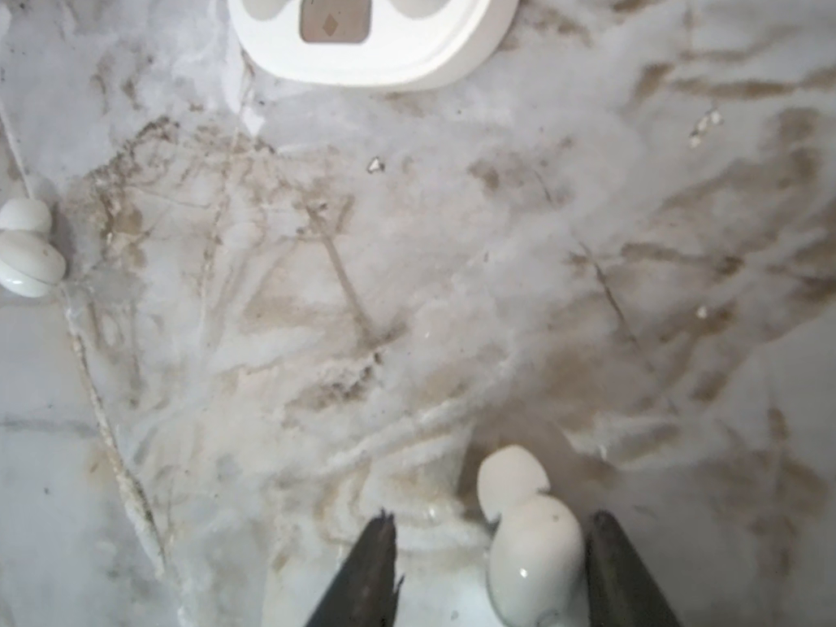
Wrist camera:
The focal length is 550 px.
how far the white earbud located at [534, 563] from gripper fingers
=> 0.9 cm
